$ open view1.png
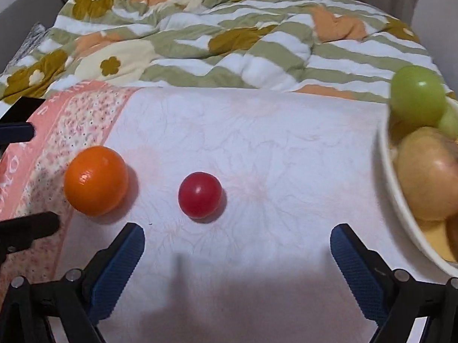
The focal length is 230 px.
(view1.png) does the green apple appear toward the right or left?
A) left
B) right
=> B)
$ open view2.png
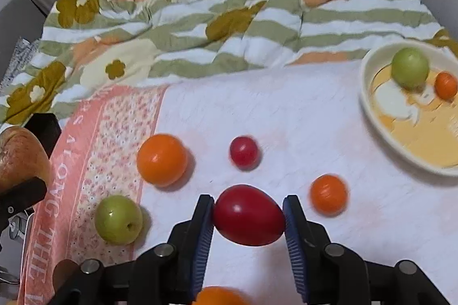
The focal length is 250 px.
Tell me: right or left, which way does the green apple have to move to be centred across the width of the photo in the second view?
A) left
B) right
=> B)
